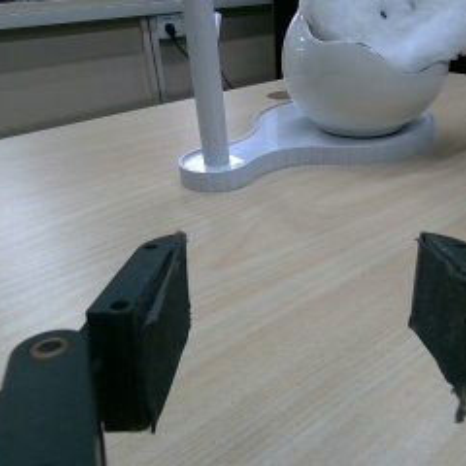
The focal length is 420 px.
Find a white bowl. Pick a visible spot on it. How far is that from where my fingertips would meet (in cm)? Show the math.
Where the fingertips would meet: at (305, 260), depth ≈ 11.4 cm
White bowl: at (362, 98), depth ≈ 30.7 cm
Forward = object depth - fingertip depth = 30.7 - 11.4 = 19.3 cm
Right of the fingertips ≈ 5.8 cm
Down from the fingertips ≈ -10.6 cm
Distance = √(forward² + right² + down²) = √(19.3² + 5.8² + (-10.6)²) = 22.8 cm
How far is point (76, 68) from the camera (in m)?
1.360
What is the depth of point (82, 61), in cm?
135.9
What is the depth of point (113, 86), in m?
1.452
